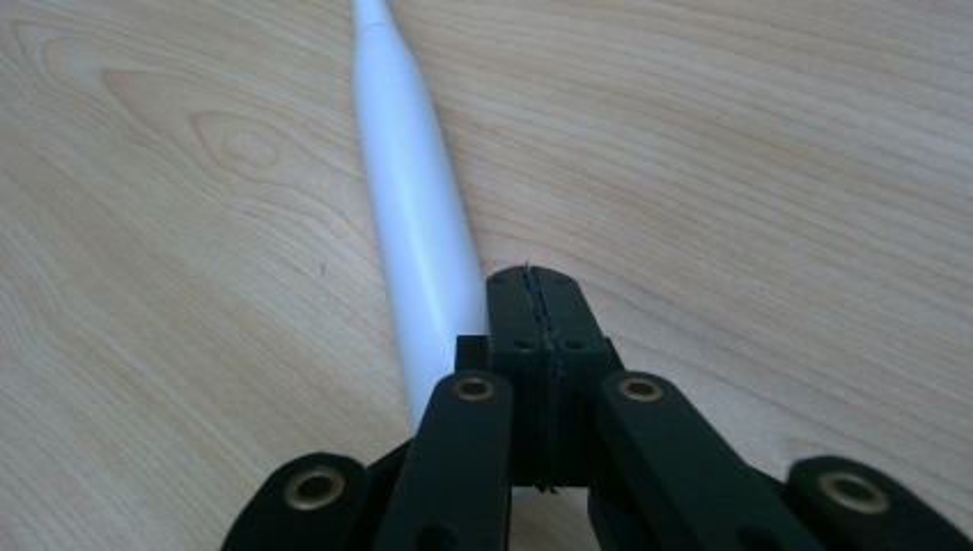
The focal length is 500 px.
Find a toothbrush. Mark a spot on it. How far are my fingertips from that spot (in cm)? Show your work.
Where the fingertips would meet: at (524, 313), depth ≈ 11.2 cm
Toothbrush: at (430, 265), depth ≈ 13.1 cm
Ahead = object depth − fingertip depth = 13.1 − 11.2 = 1.9 cm
Right of the fingertips ≈ -2.3 cm
Down from the fingertips ≈ -1.1 cm
Distance = √(ahead² + right² + down²) = √(1.9² + (-2.3)² + (-1.1)²) = 3.2 cm
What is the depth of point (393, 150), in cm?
14.4
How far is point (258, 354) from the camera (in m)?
0.142
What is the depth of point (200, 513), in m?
0.126
